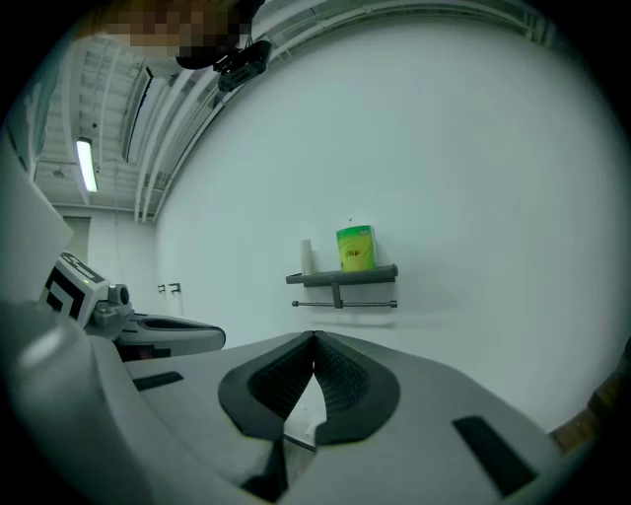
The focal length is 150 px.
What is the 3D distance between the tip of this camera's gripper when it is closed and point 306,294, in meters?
0.395

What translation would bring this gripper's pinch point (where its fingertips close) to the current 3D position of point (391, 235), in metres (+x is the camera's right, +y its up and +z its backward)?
(0.213, 0.100, -0.263)

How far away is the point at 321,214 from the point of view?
1.526ft

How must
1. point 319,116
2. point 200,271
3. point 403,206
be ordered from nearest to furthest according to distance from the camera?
1. point 403,206
2. point 319,116
3. point 200,271

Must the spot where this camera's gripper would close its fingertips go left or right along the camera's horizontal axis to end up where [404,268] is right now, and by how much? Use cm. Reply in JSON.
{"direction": "right", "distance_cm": 24.2}

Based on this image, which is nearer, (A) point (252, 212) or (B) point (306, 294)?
(B) point (306, 294)

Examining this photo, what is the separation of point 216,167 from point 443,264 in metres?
1.334

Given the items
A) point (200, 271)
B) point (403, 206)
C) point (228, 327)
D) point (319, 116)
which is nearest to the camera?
point (403, 206)

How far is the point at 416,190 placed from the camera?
0.335 m

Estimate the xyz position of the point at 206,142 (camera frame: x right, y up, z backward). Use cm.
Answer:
(-106.6, 108.8, -106.5)

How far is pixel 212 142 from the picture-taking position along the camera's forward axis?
0.973m

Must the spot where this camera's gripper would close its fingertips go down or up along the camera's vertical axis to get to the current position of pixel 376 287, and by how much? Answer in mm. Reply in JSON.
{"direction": "down", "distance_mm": 43}

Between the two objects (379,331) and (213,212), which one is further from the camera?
(213,212)

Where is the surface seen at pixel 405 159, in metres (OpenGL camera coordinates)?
(0.258, 0.266, -0.342)

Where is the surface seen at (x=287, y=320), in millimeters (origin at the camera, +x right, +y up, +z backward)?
(-104, -255, -529)

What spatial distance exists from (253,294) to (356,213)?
0.532 m

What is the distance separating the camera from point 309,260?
426 millimetres

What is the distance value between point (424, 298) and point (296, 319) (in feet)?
1.363

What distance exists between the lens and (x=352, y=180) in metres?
0.418

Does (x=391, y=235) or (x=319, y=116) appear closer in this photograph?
(x=391, y=235)

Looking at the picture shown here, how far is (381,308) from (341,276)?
164 millimetres

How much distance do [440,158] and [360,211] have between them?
0.282 m

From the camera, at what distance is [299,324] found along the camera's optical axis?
19.83 inches

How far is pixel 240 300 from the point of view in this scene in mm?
671

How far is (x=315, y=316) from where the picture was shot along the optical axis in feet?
1.553

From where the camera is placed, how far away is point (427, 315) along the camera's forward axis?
1.045ft

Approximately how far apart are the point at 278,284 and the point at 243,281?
228 millimetres
